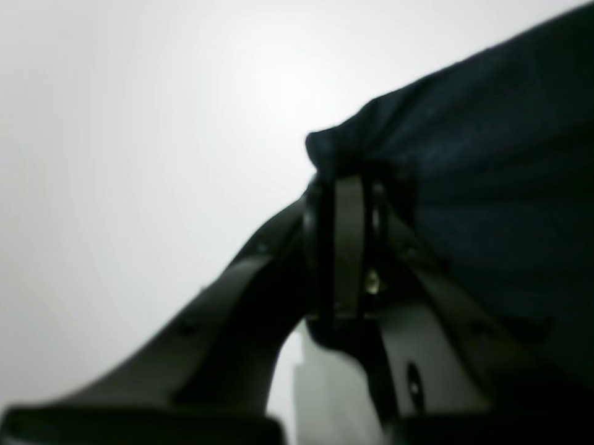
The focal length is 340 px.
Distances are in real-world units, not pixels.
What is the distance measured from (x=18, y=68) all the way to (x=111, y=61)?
0.277 ft

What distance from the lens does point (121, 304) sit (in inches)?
9.94

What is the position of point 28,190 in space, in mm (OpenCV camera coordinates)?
(-197, -24, 275)

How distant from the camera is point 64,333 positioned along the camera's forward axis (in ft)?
0.895

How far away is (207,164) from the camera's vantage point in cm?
22.3

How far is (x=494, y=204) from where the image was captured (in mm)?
136

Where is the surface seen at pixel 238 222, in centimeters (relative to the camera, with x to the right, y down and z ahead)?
(-3.6, 0.0, 21.8)

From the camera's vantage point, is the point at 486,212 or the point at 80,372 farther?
the point at 80,372

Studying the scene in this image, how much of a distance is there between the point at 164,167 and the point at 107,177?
0.046 m

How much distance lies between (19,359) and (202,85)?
0.855 ft

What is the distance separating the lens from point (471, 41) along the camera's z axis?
158 mm

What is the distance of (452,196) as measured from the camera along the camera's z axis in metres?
0.138

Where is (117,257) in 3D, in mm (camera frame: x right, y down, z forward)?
(-123, 24, 252)

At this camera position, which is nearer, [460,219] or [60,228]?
[460,219]

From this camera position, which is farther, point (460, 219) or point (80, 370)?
point (80, 370)

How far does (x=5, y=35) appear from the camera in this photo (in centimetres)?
27.4

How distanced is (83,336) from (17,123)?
0.165 m

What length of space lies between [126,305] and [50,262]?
0.072 metres

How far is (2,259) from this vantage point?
289mm

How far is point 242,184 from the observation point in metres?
0.215

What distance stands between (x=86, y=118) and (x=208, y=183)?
0.343 ft
